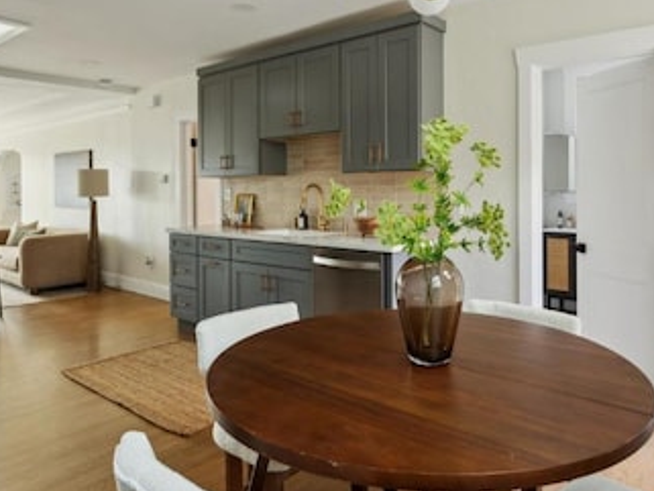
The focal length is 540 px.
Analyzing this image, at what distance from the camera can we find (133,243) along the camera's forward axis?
6.89 m

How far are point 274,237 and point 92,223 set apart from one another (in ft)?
12.3

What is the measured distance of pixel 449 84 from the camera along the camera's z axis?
351cm

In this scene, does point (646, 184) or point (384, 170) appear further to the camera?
point (384, 170)

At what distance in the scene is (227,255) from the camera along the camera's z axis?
4.44m

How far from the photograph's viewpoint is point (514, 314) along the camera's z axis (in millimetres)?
2066

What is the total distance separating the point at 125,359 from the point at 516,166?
309 centimetres

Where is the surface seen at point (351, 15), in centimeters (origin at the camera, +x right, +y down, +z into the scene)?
(19, -171, 378)

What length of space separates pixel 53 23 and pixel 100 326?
2677 millimetres

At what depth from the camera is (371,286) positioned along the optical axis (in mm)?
3444

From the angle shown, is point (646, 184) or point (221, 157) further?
point (221, 157)

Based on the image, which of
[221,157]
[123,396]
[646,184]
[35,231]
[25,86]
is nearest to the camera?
[646,184]

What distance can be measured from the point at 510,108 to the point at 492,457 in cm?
268

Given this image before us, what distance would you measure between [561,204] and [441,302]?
4.95 meters

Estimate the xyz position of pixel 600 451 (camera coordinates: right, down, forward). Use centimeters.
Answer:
(49, 36, 98)

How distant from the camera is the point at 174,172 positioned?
6.13m

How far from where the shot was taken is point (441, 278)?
1.39 m

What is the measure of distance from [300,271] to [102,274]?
4415mm

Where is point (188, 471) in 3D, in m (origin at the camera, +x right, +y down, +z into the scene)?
(-0.59, 0.97, 2.55)

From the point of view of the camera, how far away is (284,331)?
1821mm

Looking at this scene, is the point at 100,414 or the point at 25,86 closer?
the point at 100,414

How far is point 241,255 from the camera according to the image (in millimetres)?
4326

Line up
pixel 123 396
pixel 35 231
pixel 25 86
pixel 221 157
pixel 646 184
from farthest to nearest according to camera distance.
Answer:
pixel 35 231
pixel 25 86
pixel 221 157
pixel 123 396
pixel 646 184
